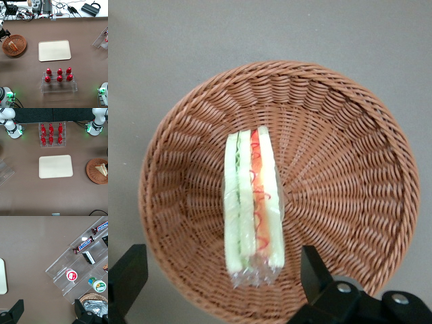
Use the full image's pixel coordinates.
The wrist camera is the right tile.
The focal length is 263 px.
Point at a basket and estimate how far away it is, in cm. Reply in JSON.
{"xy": [351, 182], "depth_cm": 30.8}
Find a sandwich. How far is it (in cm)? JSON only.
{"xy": [253, 200], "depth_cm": 23.6}
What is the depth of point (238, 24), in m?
0.304
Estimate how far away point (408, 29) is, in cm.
29.8
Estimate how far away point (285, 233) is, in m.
0.321
